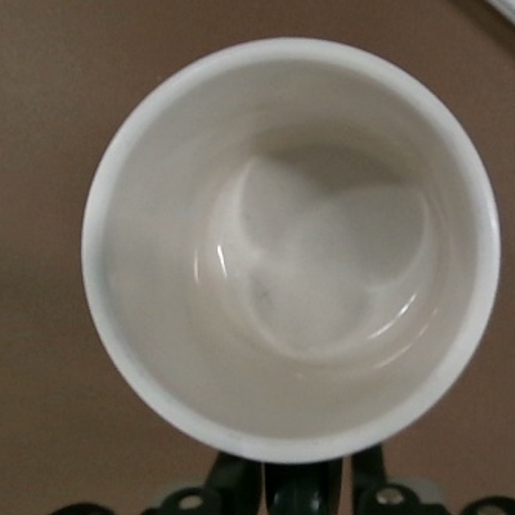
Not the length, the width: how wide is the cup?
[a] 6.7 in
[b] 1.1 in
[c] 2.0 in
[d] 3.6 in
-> d
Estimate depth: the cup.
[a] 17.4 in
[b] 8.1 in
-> b
